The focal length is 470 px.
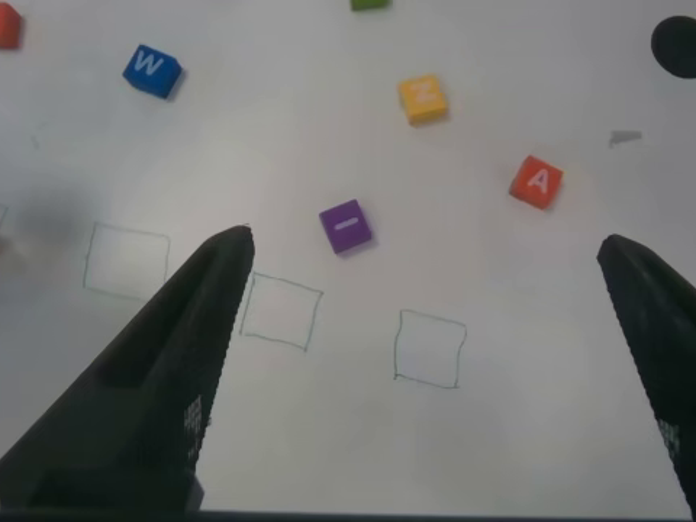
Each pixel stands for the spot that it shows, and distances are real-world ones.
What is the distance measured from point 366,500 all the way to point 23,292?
0.933 ft

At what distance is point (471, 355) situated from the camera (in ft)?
1.111

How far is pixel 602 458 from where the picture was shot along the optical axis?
1.059ft

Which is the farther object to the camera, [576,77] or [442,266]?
[576,77]

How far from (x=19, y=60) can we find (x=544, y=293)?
44.3 cm

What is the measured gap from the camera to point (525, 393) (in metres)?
0.333

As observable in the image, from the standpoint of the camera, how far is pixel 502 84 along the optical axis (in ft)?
1.230

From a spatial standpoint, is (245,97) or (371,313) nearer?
(371,313)

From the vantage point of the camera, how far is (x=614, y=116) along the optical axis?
14.49 inches

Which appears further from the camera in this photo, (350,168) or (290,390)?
(350,168)

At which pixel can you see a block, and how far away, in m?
(535,183), 0.344 m

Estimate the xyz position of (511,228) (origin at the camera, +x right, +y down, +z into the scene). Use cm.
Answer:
(12.6, -2.5, 35.4)

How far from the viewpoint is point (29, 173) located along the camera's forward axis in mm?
370

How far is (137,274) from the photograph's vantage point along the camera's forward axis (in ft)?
1.164

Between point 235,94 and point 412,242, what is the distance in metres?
0.181

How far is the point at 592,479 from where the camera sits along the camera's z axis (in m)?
0.321

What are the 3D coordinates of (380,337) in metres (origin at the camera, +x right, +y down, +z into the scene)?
(0.024, 0.056, 0.343)

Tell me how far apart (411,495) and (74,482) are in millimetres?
300
